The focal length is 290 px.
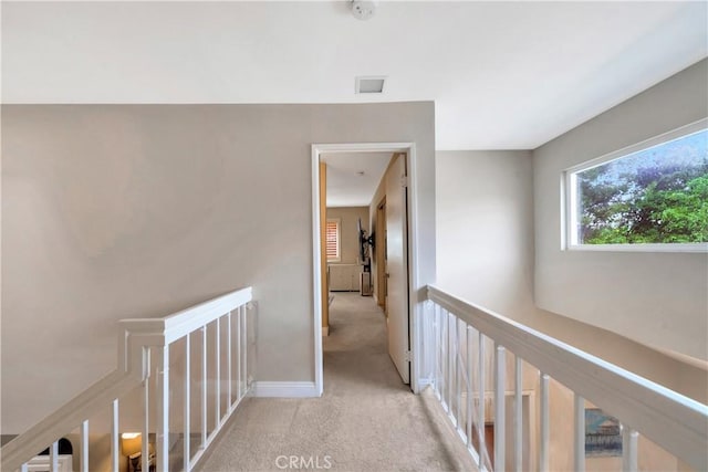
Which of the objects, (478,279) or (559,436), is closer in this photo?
(559,436)

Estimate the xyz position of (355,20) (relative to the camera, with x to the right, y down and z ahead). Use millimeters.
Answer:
(8, -1097, 1451)

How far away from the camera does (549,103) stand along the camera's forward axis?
2371 millimetres

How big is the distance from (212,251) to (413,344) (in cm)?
170

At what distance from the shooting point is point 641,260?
2.35 metres

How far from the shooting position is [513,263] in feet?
11.7

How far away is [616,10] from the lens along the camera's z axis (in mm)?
1407

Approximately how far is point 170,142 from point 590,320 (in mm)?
4144

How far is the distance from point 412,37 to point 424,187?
1.00m

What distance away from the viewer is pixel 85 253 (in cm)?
218

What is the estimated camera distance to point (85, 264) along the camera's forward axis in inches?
85.5

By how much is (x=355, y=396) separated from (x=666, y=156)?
3.00 meters

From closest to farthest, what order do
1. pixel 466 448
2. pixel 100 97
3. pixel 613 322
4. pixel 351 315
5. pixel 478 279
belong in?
pixel 466 448, pixel 100 97, pixel 613 322, pixel 478 279, pixel 351 315

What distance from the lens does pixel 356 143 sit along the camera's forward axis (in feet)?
7.33

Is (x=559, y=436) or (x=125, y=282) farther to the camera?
(x=559, y=436)

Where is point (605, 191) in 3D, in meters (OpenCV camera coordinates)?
(2.48, -0.44, 2.81)

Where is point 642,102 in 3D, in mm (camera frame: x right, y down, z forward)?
(2266, -1052, 2244)

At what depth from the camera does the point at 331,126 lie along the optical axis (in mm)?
2230

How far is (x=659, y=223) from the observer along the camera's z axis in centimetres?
226

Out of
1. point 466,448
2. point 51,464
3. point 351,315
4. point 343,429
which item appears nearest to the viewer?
point 51,464

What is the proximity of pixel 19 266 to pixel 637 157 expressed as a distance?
5.01 m

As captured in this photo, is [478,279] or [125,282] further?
[478,279]

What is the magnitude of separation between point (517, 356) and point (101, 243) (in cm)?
280
